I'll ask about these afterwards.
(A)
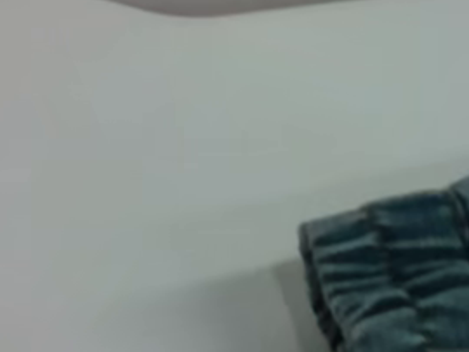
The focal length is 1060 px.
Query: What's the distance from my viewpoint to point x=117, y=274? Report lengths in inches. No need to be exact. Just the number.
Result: 11
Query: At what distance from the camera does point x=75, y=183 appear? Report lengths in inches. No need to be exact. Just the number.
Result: 12
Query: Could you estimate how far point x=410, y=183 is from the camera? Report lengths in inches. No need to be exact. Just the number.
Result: 12
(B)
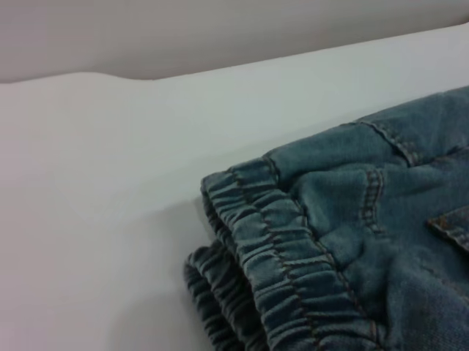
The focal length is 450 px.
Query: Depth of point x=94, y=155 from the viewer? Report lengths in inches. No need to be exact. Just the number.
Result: 12
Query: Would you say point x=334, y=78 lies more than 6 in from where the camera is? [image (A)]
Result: Yes
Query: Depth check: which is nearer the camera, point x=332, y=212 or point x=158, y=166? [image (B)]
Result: point x=332, y=212
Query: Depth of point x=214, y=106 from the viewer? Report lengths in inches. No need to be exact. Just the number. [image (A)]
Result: 13
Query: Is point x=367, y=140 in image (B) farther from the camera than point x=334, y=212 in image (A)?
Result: No
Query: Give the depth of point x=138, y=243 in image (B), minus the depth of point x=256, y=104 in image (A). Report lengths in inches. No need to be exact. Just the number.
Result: -3
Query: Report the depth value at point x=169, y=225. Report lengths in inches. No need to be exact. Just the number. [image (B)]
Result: 10
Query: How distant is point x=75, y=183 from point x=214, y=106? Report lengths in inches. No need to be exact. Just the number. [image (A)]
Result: 2
